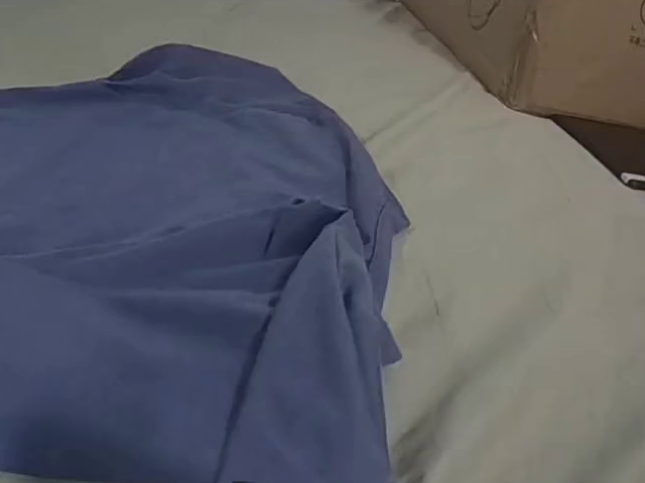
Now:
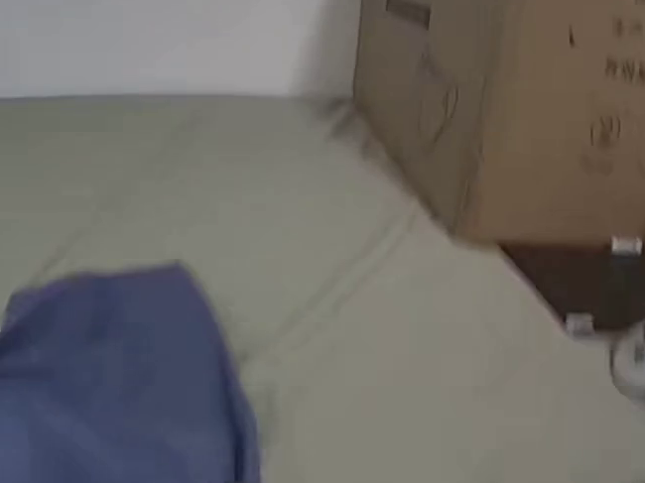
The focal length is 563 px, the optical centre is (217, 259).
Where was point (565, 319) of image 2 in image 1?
[619, 174]
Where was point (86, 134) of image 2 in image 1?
[136, 14]
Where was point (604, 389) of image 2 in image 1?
out of view
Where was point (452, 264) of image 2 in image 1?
[508, 122]
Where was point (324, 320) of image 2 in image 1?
[388, 151]
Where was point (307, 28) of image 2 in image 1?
out of view
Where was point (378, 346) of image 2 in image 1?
[443, 173]
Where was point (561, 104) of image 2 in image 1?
out of view
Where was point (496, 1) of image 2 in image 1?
out of view
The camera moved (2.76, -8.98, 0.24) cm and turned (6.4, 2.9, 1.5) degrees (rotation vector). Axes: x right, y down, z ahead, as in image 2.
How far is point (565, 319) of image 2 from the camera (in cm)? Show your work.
Match in image 1: (619, 174)
Lens distortion: too large to triangulate
Depth by eye ≈ 44.5 cm
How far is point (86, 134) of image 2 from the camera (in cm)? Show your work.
Match in image 1: (136, 14)
Lens distortion: too large to triangulate
Depth by eye ≈ 84.9 cm
